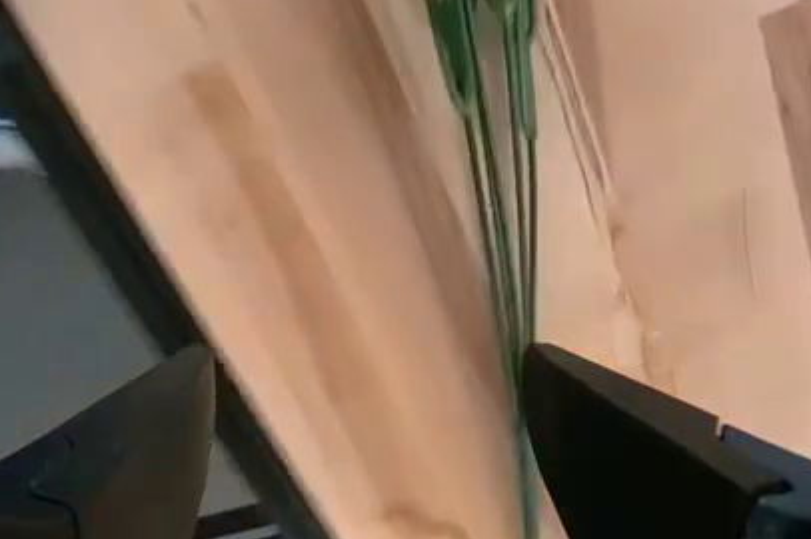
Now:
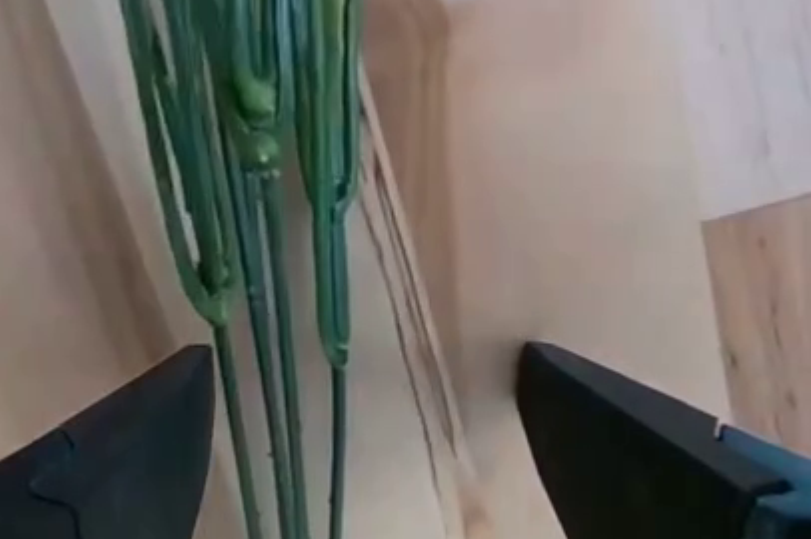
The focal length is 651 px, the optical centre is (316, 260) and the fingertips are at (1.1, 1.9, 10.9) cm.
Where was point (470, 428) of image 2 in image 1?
[617, 168]
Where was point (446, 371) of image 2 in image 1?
[595, 137]
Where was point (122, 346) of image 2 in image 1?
[393, 143]
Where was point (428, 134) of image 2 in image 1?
out of view
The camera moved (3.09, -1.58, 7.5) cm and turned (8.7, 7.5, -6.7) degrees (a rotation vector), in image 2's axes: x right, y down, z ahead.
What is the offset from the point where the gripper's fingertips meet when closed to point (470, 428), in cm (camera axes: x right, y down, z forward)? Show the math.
Match in image 1: (617, 168)
Lens distortion: small
With the camera's turn undone = (617, 168) rotated by (-8.7, -7.5, 6.7) degrees = (520, 298)
Parallax in y = 298 - 428 = -130 px
Pixels from centre = 298 - 260 = 38 px
Depth = (focal length * move down - pixels from centre * move ahead) / parallax = (651 * (-1.58) - 38 * 7.5) / (-130) = (-1028.58 - 285) / (-130) = -1313.58 / (-130) = 10.1 cm
Right of the camera = (x - centre x) * depth / focal length = (470 - 316) * 10.1 / 651 = 2.4 cm
Down from the camera = (y - centre y) * depth / focal length = (428 - 260) * 10.1 / 651 = 2.6 cm
From the fingertips = (right, down, depth) - fingertips = (2.4, 2.6, 10.1) - (1.1, 1.9, 10.9) = (1.3, 0.7, -0.8) cm
Would closing now pinch that exact spot? yes
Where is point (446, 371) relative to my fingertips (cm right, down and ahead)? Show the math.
Match in image 1: (595, 137)
Lens distortion: small
With the camera's turn undone = (595, 137) rotated by (-8.7, -7.5, 6.7) degrees = (502, 267)
Parallax in y = 267 - 371 = -104 px
Pixels from centre = 267 - 260 = 7 px
Depth = (focal length * move down - pixels from centre * move ahead) / parallax = (651 * (-1.58) - 7 * 7.5) / (-104) = (-1028.58 - 52.5) / (-104) = -1081.08 / (-104) = 10.4 cm
Right of the camera = (x - centre x) * depth / focal length = (446 - 316) * 10.4 / 651 = 2.1 cm
Down from the camera = (y - centre y) * depth / focal length = (371 - 260) * 10.4 / 651 = 1.8 cm
From the fingertips = (right, down, depth) - fingertips = (2.1, 1.8, 10.4) - (1.1, 1.9, 10.9) = (1.0, -0.1, -0.5) cm
Would closing now pinch that exact spot? yes
